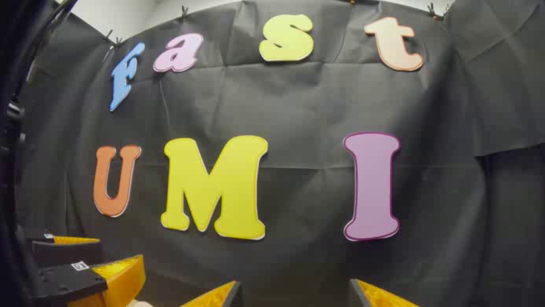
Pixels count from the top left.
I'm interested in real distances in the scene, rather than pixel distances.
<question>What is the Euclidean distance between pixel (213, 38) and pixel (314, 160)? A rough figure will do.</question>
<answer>about 67 cm</answer>
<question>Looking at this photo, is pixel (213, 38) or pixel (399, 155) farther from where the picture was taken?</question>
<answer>pixel (213, 38)</answer>
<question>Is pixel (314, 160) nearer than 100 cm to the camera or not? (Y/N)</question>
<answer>Y</answer>
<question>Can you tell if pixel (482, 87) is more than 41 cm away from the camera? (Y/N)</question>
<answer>Y</answer>
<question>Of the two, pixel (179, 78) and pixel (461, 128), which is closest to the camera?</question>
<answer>pixel (461, 128)</answer>
